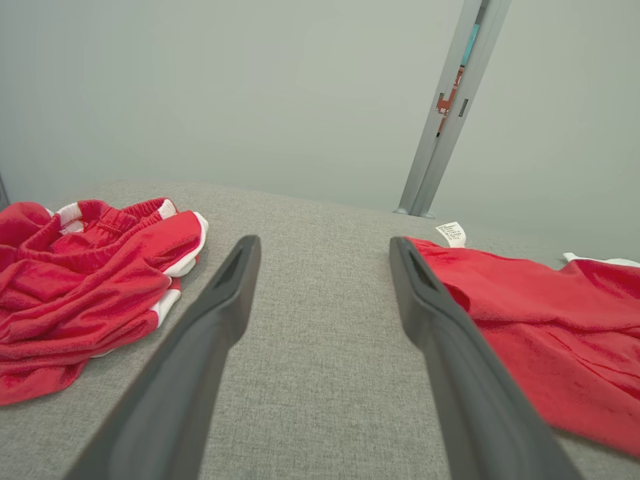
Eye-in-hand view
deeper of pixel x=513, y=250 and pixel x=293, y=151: pixel x=293, y=151
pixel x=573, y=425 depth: 0.203 m
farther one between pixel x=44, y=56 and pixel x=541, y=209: pixel x=541, y=209
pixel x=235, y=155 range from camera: 0.703 m
